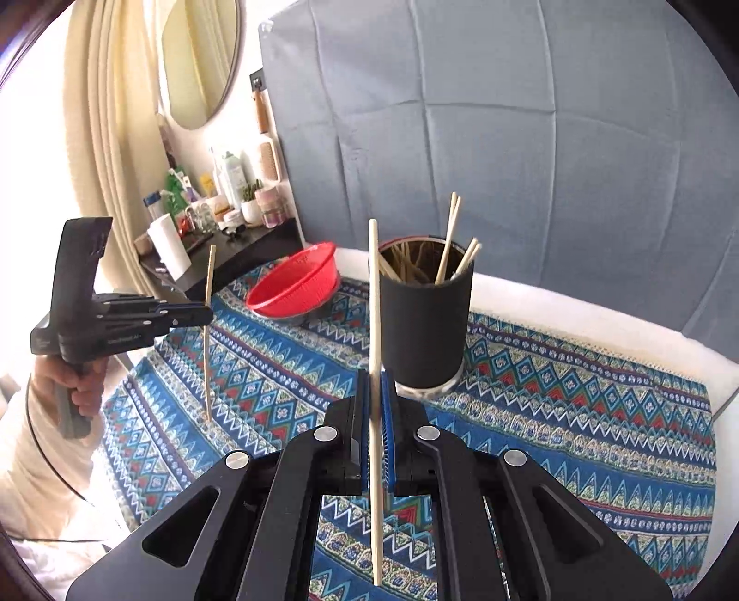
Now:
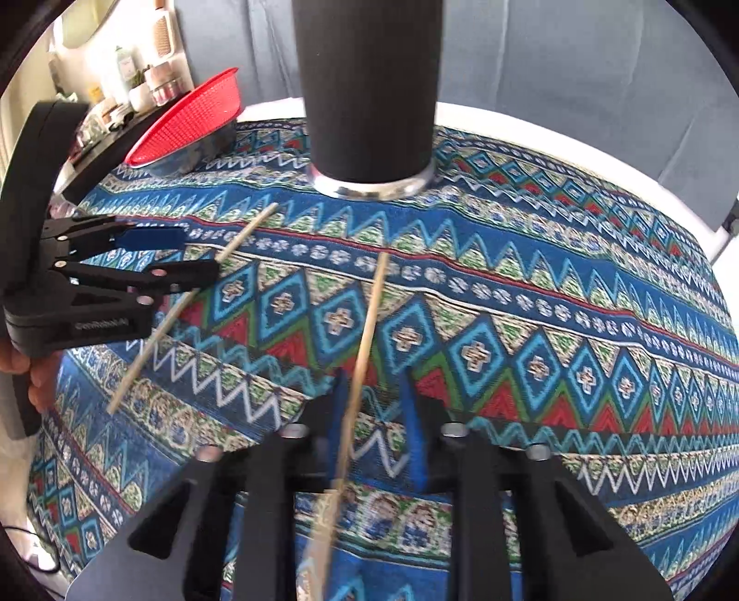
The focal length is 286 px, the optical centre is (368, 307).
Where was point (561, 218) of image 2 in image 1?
[541, 416]
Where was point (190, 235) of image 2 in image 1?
[300, 391]
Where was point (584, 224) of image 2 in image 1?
[559, 420]
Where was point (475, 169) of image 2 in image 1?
[492, 371]
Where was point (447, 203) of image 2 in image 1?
[456, 409]
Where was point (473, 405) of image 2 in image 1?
[425, 526]
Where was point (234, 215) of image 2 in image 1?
[329, 387]
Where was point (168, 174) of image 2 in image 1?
[281, 323]
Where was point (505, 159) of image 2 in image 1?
[522, 355]
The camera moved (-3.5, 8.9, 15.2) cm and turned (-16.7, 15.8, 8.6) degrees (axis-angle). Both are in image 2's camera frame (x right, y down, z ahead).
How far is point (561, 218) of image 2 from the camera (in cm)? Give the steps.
Match in image 1: (541, 416)
Lens distortion: too large to triangulate
Depth ~ 19.5 cm
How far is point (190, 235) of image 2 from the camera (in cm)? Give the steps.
Match in image 1: (300, 391)
Lens distortion: too large to triangulate
Depth ~ 19.6 cm
